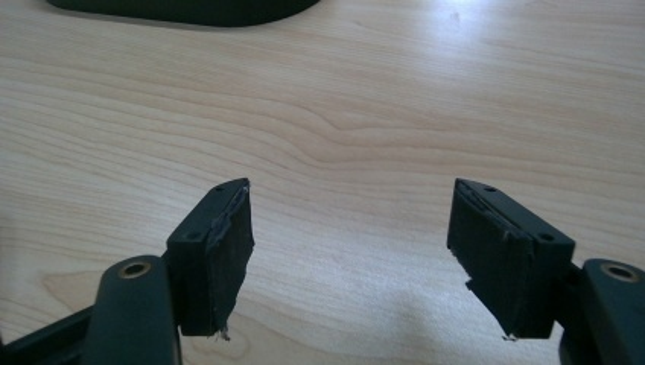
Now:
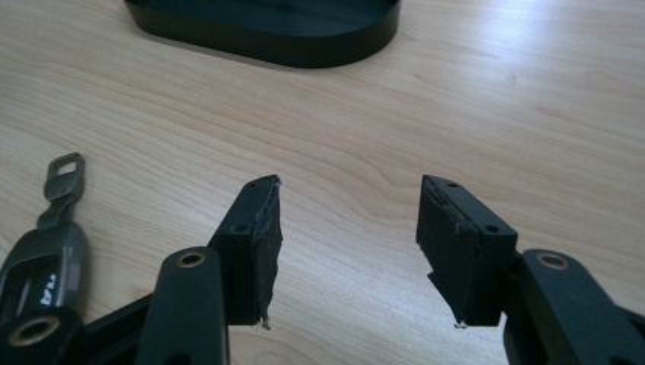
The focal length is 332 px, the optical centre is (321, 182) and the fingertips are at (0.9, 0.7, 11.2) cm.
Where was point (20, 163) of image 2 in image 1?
out of view
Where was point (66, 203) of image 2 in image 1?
out of view
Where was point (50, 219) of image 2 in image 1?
out of view
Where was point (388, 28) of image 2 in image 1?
out of view
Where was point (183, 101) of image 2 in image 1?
[101, 71]
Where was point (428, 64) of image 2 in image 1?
[367, 10]
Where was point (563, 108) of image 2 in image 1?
[508, 38]
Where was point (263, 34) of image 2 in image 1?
out of view
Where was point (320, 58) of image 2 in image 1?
[254, 14]
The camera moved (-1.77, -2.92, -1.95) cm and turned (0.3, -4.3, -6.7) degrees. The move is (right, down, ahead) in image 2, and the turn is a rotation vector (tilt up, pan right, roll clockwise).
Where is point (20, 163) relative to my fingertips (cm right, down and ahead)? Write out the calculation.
Match in image 1: out of view, so can't triangulate
Estimated depth: about 23.7 cm
Right of the camera: about -21.8 cm
Down from the camera: about -1.3 cm
From the fingertips = (right, down, depth) - fingertips = (-21.8, -1.3, 23.7) - (0.9, 0.7, 11.2) = (-22.7, -2.0, 12.5) cm
Is that point where the fingertips would close? no
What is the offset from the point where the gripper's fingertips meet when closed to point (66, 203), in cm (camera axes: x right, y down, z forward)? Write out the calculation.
Match in image 1: out of view, so can't triangulate
Estimated depth: about 20.2 cm
Right of the camera: about -15.7 cm
Down from the camera: about 1.3 cm
From the fingertips = (right, down, depth) - fingertips = (-15.7, 1.3, 20.2) - (0.9, 0.7, 11.2) = (-16.6, 0.6, 9.0) cm
Is that point where the fingertips would close? no
